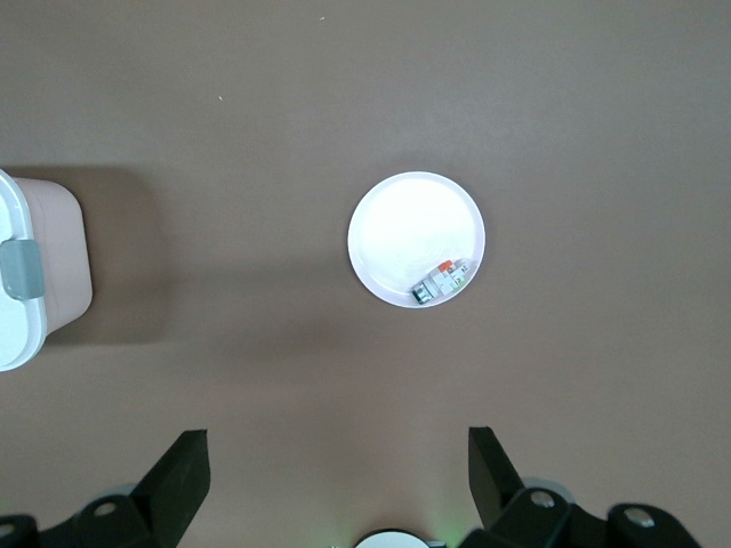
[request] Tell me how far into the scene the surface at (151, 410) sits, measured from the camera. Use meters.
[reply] About 0.671 m
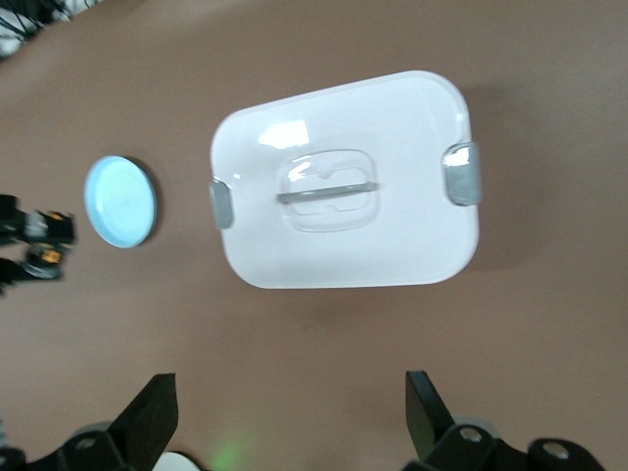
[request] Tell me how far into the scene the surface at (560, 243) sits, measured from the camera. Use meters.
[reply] About 0.524 m
